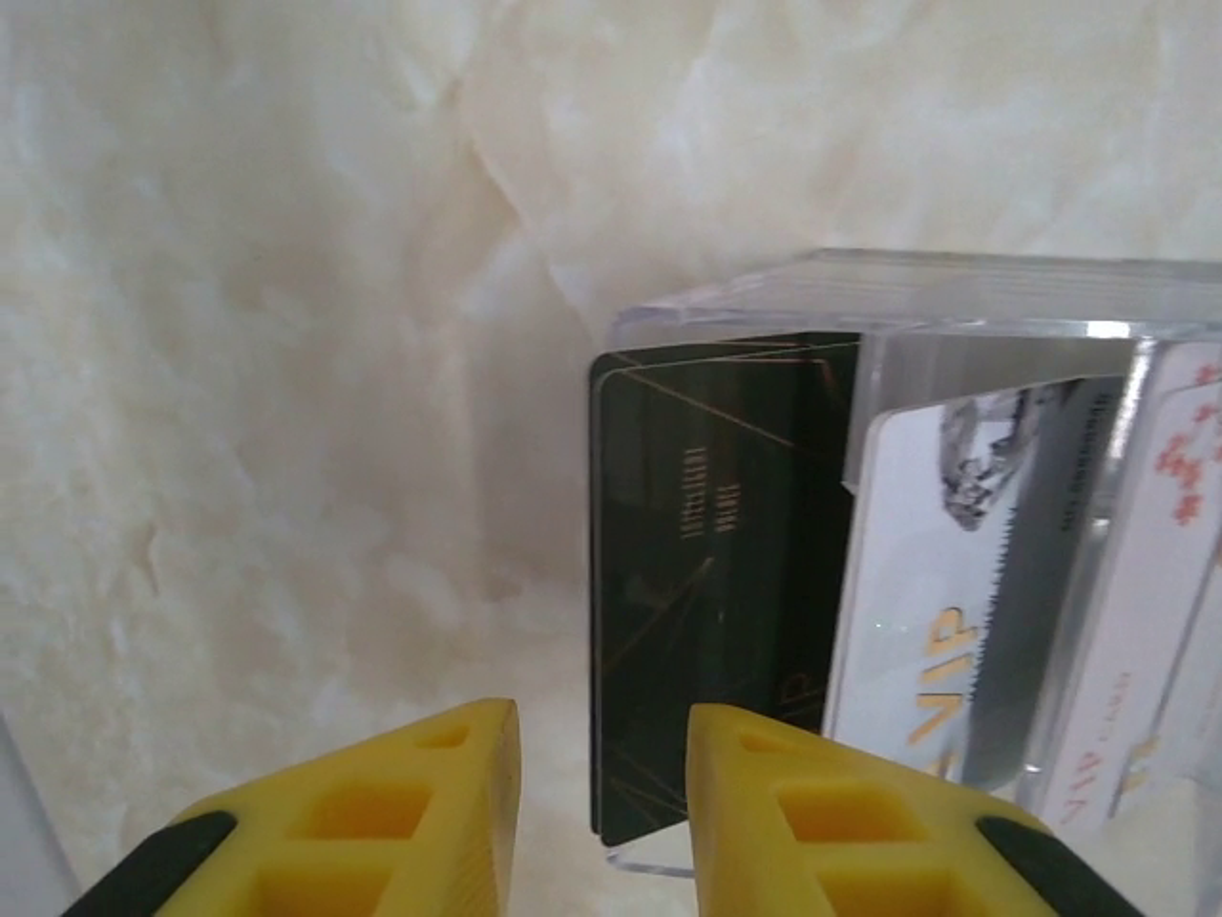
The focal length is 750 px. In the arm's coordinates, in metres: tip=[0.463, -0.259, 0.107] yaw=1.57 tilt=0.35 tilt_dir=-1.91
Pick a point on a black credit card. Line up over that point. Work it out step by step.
Black credit card: pixel (716, 574)
Going straight down, the gripper lands at: (652, 645)
Error right in the picture ≈ 0.008 m
Error up in the picture ≈ 0.009 m
Picture right, in the arm's axes = (cos(yaw), sin(yaw)) = (cos(1.57), sin(1.57)) = (0.001, 1.000)
Picture up, in the arm's axes = (-sin(yaw), cos(yaw)) = (-1.000, 0.001)
Move = error right × picture right + error up × picture up = 0.008 × (0.001, 1.000) + 0.009 × (-1.000, 0.001) = (-0.009, 0.008) m
Goal = tip + move = (0.463, -0.259) + (-0.009, 0.008) = (0.454, -0.251) m
Distance to move = √((-0.009)² + 0.008²) = 0.012 m
Lined up to begin with (within 0.02 m)? 0.012 < 0.02, so yes
